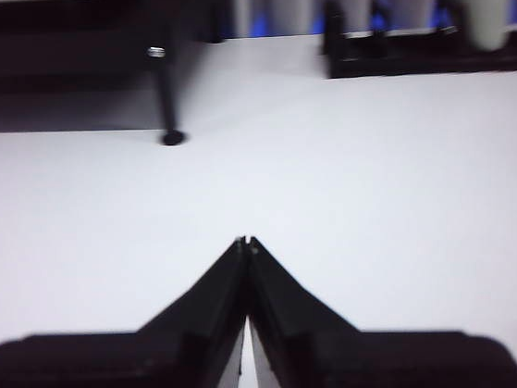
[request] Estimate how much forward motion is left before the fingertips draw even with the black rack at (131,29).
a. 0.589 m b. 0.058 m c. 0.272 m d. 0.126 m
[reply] c
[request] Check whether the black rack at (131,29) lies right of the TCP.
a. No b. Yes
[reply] a
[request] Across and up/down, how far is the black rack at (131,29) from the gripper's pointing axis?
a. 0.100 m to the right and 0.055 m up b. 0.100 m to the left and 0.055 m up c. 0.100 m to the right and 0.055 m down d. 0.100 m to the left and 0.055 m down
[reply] b
